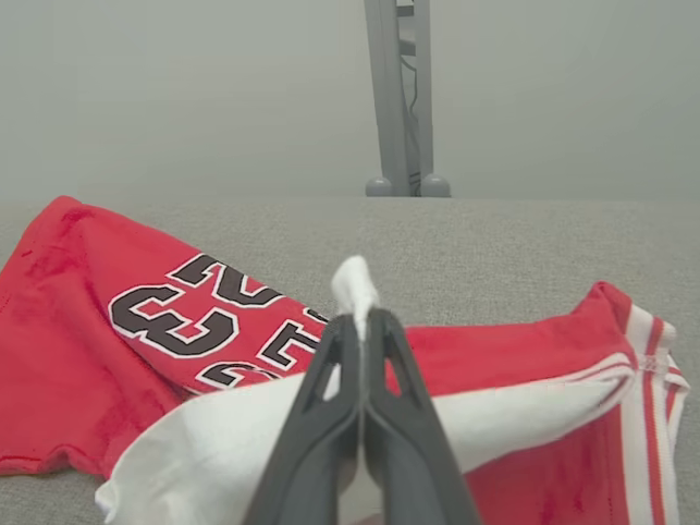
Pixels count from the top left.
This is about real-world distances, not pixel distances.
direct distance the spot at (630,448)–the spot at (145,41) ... 73 cm
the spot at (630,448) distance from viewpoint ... 18 cm
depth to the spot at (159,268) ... 32 cm
